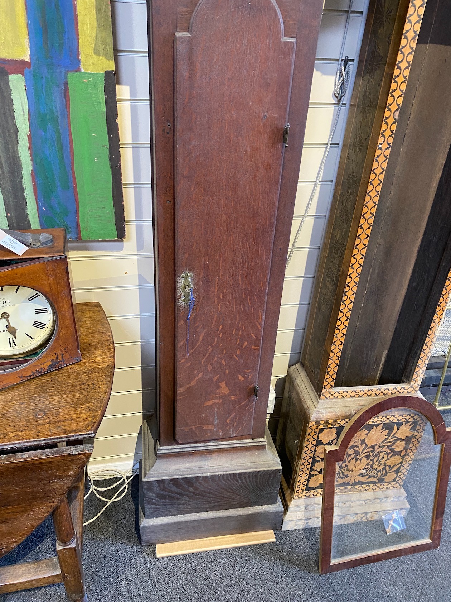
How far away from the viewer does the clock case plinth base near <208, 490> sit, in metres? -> From where the picture was taken, the clock case plinth base near <208, 490> is about 1.917 metres away.
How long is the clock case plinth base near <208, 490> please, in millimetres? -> Along its longest axis, the clock case plinth base near <208, 490> measures 470 millimetres.
